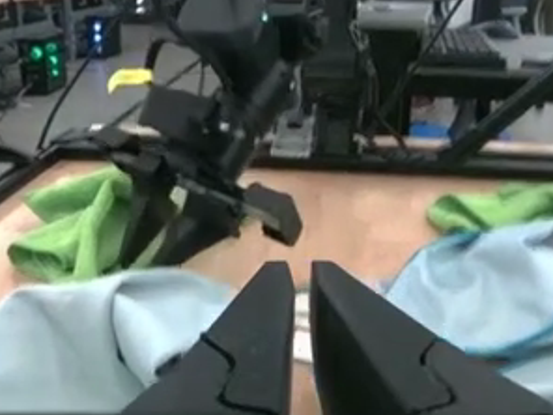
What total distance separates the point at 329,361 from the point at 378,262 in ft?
1.51

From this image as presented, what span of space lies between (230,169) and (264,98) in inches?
2.54

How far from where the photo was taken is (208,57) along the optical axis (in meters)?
0.44

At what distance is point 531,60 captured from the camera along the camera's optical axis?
3.828 feet

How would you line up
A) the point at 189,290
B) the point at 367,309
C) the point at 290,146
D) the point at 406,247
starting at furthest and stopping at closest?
the point at 290,146 → the point at 406,247 → the point at 189,290 → the point at 367,309

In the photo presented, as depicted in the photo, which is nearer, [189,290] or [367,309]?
[367,309]

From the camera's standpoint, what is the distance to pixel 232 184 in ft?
1.52

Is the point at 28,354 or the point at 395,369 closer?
the point at 395,369

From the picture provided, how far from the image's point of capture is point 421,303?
1.433 ft

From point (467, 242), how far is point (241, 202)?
0.22 m

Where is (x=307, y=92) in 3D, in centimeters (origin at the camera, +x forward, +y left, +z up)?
(75.1, -3.7, 14.3)

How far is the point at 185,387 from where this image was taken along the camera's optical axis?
0.206 feet

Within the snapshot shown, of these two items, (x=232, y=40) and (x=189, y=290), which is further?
(x=232, y=40)

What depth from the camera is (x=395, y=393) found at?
0.07 metres

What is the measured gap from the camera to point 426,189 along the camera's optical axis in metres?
0.71

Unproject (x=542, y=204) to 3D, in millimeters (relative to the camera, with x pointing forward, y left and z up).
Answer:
(603, -259, 3)

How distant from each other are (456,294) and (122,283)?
23.7 cm

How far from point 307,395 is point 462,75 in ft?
2.95

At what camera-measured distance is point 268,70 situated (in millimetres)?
474

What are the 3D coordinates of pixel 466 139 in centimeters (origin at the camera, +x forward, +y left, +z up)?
(75.4, -23.2, 8.5)

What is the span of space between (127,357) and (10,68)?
4.50 metres

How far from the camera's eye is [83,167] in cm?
76.3

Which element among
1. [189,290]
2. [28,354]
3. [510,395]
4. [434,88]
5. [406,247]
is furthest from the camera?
[434,88]
